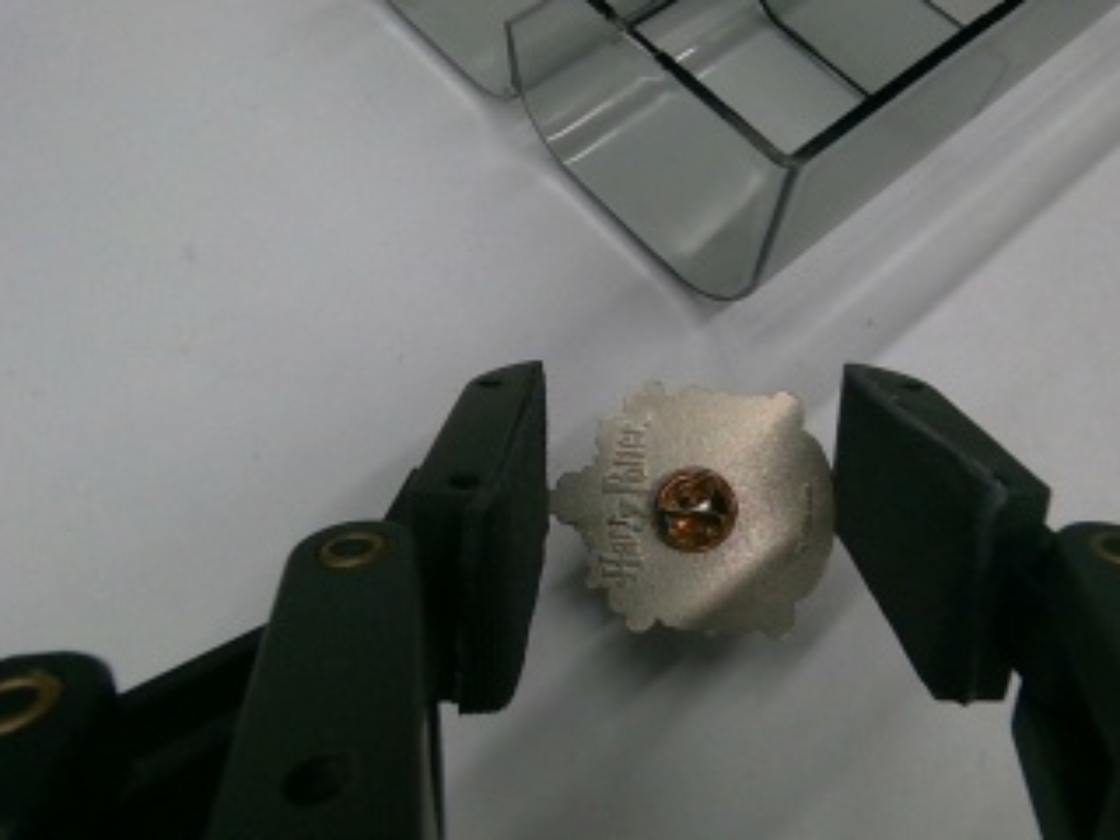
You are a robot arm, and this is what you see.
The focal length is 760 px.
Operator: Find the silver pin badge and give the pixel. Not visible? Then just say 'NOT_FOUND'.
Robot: x=722, y=565
